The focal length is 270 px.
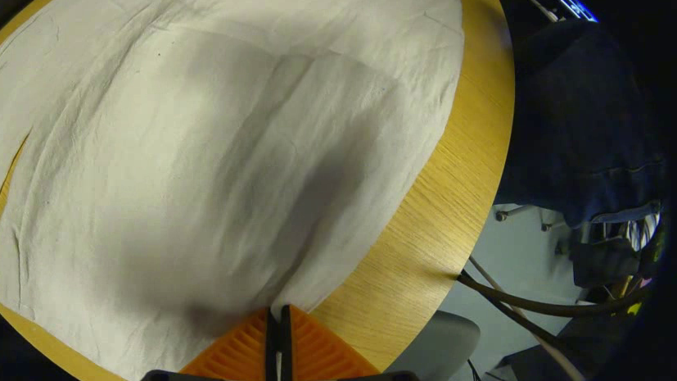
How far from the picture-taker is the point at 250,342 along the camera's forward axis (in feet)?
0.308

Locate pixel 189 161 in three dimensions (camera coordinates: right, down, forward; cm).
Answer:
(-7.3, -1.7, 11.4)

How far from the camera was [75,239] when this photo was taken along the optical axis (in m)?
0.089

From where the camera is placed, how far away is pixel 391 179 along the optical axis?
5.82 inches

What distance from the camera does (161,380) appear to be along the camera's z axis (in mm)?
48

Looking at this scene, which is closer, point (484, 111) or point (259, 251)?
point (259, 251)

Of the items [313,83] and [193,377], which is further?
[313,83]

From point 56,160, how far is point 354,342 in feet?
0.757

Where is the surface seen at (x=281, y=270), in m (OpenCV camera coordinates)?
(-0.029, 0.048, 0.130)

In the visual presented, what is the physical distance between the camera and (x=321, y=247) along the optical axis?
0.444 ft

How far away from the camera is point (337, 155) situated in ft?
0.451

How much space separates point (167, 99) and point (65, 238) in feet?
0.373

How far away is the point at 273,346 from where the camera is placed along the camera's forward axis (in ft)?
0.306

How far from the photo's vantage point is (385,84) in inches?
5.75

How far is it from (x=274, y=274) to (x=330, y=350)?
0.183 feet

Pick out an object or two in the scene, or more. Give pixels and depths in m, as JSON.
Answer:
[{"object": "round wooden table", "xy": [434, 216], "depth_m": 0.159}, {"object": "grey seat", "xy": [442, 337], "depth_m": 0.516}]

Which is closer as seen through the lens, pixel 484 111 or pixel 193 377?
pixel 193 377

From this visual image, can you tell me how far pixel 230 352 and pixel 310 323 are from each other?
0.145ft
